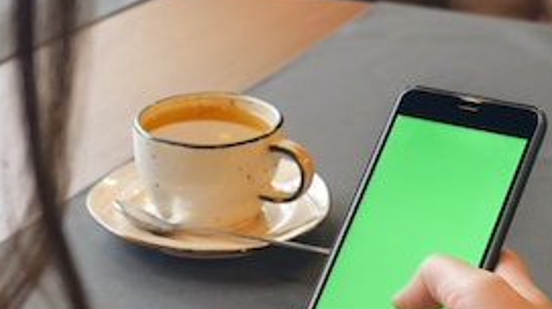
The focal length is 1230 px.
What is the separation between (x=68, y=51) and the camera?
0.45 m

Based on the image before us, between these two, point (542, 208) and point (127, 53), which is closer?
point (542, 208)

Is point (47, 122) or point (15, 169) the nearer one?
point (47, 122)

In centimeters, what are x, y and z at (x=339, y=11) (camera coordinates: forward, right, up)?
(124, 6, 14)

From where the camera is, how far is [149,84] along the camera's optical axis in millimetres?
1052

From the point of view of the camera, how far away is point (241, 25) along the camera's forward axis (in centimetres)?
120

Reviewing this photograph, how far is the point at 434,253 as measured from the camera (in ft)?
2.25

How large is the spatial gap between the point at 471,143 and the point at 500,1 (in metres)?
1.34

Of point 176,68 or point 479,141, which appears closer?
point 479,141

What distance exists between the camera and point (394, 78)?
1064 millimetres

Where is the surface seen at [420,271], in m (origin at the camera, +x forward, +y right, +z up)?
(0.64, 0.07, -0.06)

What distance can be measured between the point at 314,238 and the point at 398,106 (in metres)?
0.11

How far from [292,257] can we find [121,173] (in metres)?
0.16

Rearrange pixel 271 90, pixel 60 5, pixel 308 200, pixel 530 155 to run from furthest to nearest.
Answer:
1. pixel 271 90
2. pixel 308 200
3. pixel 530 155
4. pixel 60 5

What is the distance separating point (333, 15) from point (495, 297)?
655mm

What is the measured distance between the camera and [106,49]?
3.72ft

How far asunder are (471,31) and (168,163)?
501 mm

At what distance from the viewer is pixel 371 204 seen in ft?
2.34

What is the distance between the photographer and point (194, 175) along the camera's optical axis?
0.77m

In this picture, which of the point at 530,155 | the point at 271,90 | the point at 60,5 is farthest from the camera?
the point at 271,90

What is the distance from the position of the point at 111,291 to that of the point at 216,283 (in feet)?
0.21

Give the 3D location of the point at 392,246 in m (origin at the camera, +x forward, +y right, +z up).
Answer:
(0.70, 0.06, -0.05)

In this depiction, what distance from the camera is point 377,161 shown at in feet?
2.38
